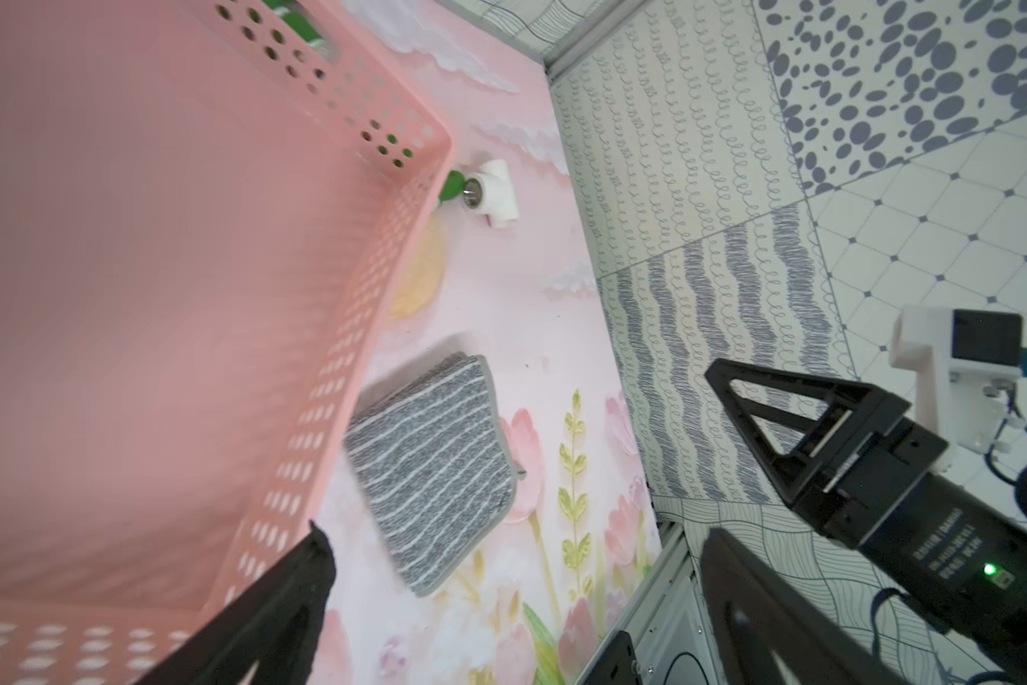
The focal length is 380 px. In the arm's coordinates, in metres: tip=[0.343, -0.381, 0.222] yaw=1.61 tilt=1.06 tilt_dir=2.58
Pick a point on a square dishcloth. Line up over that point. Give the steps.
Square dishcloth: pixel (435, 469)
Where the gripper would land: (321, 516)
Gap right in the image ≈ 0.106 m
Gap up in the image ≈ 0.022 m
Image right, in the arm's axes = (cos(yaw), sin(yaw)) = (cos(1.61), sin(1.61)) = (-0.039, 0.999)
Image up, in the arm's axes = (-sin(yaw), cos(yaw)) = (-0.999, -0.039)
Move = gap right × image right + gap up × image up = 0.106 × (-0.039, 0.999) + 0.022 × (-0.999, -0.039) = (-0.026, 0.105) m
Goal = tip + move = (0.343, -0.381) + (-0.026, 0.105) = (0.317, -0.276) m
Length of the move = √((-0.026)² + 0.105²) = 0.108 m
Lined up before moving (within 0.02 m)? 0.108 ≥ 0.02, so no
